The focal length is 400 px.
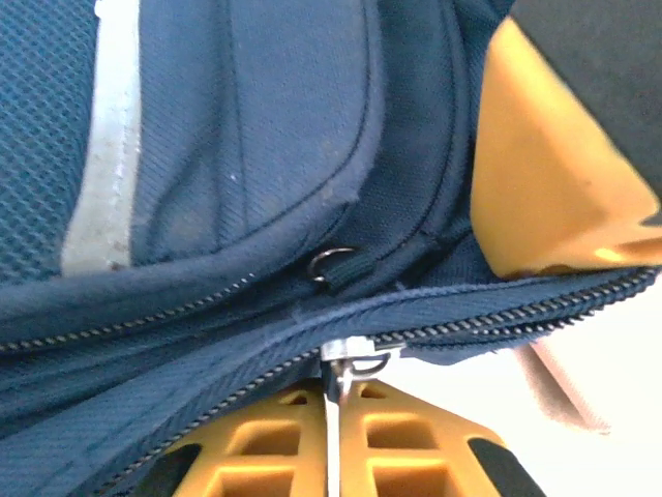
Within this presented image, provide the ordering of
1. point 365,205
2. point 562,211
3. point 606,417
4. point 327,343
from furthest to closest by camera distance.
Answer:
point 606,417 → point 365,205 → point 327,343 → point 562,211

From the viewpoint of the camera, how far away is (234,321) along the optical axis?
0.337 feet

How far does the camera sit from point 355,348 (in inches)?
2.85

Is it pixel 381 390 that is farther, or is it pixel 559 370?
pixel 559 370

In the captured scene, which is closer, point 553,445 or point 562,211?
point 562,211

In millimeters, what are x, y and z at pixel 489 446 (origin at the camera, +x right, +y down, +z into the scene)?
(25, 31, 61)

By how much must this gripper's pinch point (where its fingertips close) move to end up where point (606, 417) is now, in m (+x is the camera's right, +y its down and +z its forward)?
(0.106, 0.031, 0.058)

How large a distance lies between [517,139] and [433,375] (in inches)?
4.59

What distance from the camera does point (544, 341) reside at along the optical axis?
0.519 feet

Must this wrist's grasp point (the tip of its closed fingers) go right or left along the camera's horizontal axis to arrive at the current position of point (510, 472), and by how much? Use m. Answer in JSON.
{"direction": "right", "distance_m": 0.025}

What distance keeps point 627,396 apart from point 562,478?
41 millimetres

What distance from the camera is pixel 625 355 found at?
0.531ft

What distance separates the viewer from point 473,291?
0.071m

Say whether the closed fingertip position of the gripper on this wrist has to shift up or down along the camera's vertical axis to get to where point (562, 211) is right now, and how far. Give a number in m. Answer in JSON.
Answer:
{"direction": "up", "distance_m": 0.039}

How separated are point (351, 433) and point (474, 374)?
108 millimetres

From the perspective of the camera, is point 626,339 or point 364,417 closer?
point 364,417

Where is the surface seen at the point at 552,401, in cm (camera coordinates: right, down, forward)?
(9.1, 6.3, 16.1)

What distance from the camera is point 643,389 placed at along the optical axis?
158mm

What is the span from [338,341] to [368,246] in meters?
0.042

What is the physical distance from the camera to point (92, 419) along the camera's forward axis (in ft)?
0.231

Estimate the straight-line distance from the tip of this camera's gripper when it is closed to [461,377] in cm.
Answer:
8.3

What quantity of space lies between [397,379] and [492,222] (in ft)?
0.308

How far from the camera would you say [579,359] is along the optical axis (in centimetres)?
15.6

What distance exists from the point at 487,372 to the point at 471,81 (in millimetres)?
109

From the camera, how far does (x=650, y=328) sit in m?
0.170

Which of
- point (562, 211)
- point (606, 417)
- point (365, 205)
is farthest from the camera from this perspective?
point (606, 417)

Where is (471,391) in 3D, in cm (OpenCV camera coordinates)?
(5.6, 5.6, 15.5)
